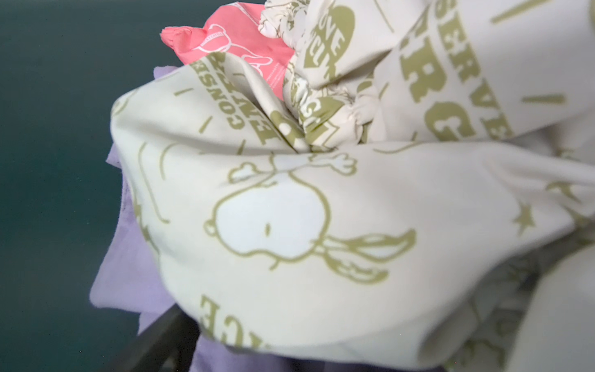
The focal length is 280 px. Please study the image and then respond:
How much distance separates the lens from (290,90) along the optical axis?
12.4 cm

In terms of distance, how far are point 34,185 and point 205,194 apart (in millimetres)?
262

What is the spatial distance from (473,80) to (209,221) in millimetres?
70

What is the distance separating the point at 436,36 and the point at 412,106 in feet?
0.058

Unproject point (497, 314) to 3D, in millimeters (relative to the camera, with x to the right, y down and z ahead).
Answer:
(52, 31, 70)

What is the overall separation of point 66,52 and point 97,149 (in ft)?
0.623

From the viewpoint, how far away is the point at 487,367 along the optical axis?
6.9 centimetres

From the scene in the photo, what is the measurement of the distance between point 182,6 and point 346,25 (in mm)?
378

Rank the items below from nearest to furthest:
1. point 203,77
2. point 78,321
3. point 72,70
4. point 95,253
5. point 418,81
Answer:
point 418,81, point 203,77, point 78,321, point 95,253, point 72,70

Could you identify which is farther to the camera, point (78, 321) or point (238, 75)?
point (78, 321)

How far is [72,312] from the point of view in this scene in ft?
0.628

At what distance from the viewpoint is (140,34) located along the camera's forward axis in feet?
1.158

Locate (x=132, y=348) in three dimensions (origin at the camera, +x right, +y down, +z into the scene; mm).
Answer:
(-40, 37, 77)

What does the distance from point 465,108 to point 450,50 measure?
0.53 inches

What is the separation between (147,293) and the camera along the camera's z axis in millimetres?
179

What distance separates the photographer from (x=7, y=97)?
1.053ft

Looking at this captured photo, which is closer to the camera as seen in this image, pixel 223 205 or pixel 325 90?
pixel 223 205

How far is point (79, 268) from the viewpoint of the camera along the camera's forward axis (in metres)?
0.205

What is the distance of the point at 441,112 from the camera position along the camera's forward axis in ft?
0.218

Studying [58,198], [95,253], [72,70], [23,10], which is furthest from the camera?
[23,10]

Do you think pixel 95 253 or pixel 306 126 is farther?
pixel 95 253

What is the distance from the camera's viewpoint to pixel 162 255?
83 millimetres

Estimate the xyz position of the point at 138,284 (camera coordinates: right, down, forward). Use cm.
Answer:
(-9.4, 5.4, 18.3)
